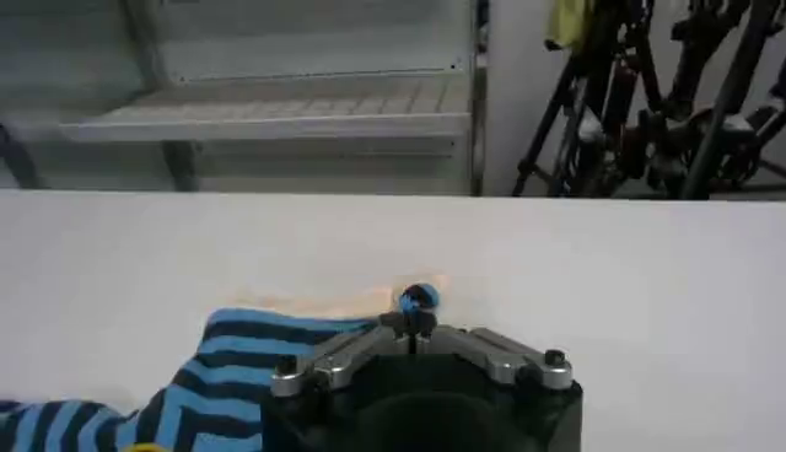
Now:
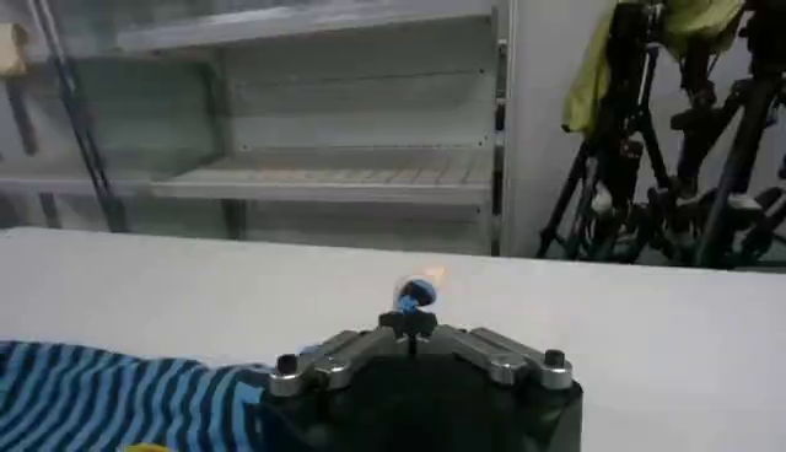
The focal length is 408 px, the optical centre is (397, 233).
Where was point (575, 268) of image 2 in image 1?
[598, 208]
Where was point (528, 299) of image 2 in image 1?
[549, 253]
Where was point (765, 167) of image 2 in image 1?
[762, 83]
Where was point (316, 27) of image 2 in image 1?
out of view
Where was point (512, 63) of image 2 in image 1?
out of view
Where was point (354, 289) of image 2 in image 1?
[318, 251]
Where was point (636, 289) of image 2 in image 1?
[680, 233]
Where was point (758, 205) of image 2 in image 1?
[749, 127]
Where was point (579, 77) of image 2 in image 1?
out of view
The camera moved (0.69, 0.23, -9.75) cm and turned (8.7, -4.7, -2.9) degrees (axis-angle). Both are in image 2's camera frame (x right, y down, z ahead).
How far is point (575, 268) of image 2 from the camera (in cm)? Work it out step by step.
In image 1: (598, 208)
Lens distortion: small
Without the rotation = (598, 208) rotated by (-8.7, 4.7, 2.9) degrees = (642, 282)
Shift in x = 642 - 575 = 67 px
Pixels from centre = 642 - 397 = 245 px
Depth = (focal length × move right - pixels from centre × move ahead) / shift = (408 × 0.69 - 245 × (-9.75)) / 67 = (281.52 - (-2388.75)) / 67 = 2670.27 / 67 = 39.9 cm
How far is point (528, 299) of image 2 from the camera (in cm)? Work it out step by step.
In image 1: (549, 253)
Lens distortion: small
Without the rotation = (549, 253) rotated by (-8.7, 4.7, 2.9) degrees = (589, 327)
Shift in x = 589 - 528 = 61 px
Pixels from centre = 589 - 397 = 192 px
Depth = (focal length × move right - pixels from centre × move ahead) / shift = (408 × 0.69 - 192 × (-9.75)) / 61 = (281.52 - (-1872)) / 61 = 2153.52 / 61 = 35.3 cm
